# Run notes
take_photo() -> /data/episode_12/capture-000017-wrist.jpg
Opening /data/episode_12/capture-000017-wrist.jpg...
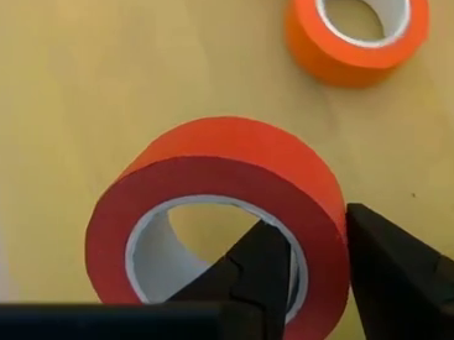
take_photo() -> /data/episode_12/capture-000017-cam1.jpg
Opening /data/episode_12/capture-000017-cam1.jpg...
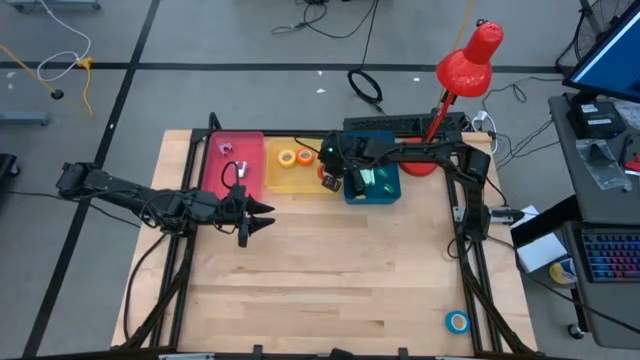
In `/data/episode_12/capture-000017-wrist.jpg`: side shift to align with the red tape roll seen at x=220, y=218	3.4 centimetres to the left
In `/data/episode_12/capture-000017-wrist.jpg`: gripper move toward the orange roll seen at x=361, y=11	3.2 centimetres to the right / 5.2 centimetres up / 11.8 centimetres forward
